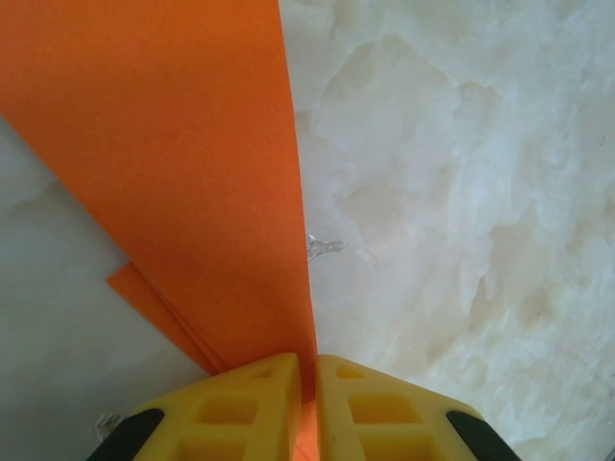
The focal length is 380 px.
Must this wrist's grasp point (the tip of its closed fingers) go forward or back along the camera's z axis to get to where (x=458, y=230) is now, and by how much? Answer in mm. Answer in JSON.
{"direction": "forward", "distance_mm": 25}

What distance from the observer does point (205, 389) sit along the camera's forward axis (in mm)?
71

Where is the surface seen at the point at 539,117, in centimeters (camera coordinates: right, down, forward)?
(8.4, -4.1, 13.2)

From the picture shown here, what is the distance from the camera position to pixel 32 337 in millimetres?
63

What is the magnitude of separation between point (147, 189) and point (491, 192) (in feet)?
0.352

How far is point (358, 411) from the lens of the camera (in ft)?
0.230

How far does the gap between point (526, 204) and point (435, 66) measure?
0.223 feet

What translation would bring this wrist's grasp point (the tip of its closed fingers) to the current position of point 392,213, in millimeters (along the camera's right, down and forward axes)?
(24, -40, 9)

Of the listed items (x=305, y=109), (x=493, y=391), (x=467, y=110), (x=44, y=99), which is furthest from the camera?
(x=493, y=391)

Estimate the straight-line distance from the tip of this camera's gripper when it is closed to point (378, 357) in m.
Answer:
0.027

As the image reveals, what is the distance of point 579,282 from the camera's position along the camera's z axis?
174mm

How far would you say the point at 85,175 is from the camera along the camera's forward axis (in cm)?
6.1

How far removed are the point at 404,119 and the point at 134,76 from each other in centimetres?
6.6

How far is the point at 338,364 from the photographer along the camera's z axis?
0.083 m

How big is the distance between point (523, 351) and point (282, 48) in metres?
0.153

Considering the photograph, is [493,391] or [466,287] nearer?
[466,287]

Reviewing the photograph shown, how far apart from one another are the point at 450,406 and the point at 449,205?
0.065 meters

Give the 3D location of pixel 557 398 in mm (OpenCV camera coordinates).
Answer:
(127, 81, 185)

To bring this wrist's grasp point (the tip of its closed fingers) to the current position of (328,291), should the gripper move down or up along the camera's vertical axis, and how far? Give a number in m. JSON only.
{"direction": "up", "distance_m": 0.020}

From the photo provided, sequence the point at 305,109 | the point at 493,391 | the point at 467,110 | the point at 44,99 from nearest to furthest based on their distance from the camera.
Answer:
the point at 44,99
the point at 305,109
the point at 467,110
the point at 493,391

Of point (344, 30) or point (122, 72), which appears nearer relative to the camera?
point (122, 72)

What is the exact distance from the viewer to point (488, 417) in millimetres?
151

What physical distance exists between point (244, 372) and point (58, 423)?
0.113 feet

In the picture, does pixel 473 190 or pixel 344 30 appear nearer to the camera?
pixel 344 30

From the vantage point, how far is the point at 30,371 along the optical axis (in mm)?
64

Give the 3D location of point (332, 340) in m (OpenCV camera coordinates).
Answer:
(0.008, 0.028, 0.099)

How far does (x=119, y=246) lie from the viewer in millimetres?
67
